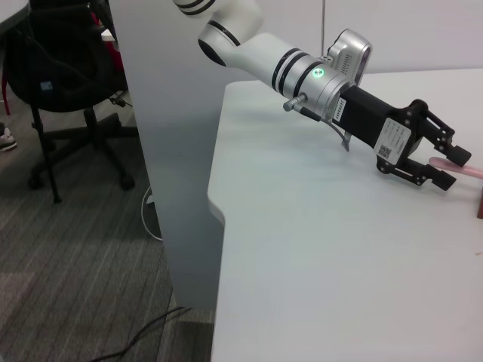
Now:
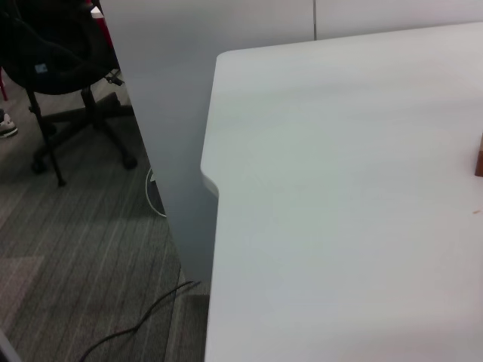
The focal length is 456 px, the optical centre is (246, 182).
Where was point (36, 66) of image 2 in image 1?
[42, 83]
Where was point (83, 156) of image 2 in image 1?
[80, 174]
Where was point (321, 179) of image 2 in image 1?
[326, 214]
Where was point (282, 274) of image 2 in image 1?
[287, 306]
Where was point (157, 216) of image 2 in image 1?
[151, 238]
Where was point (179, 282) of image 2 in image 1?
[170, 307]
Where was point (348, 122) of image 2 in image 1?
[353, 159]
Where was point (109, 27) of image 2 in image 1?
[122, 52]
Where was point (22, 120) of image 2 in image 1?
[22, 135]
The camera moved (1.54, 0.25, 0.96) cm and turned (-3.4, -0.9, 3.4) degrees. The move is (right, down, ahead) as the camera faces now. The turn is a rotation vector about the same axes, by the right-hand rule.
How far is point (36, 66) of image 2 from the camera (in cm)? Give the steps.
In image 1: (42, 83)
Lens distortion: small
Without the rotation = (42, 83) rotated by (3.4, 0.9, -3.4) degrees = (41, 67)
Shift in x = 41 - 36 = 5 px, too small to triangulate
Estimated depth: about 172.4 cm
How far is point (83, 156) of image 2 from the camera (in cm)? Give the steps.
In image 1: (80, 174)
Lens distortion: small
Without the rotation = (80, 174) rotated by (3.4, 0.9, -3.4) degrees = (87, 157)
Shift in x = 87 - 83 = 4 px, too small to triangulate
Estimated depth: about 205.8 cm
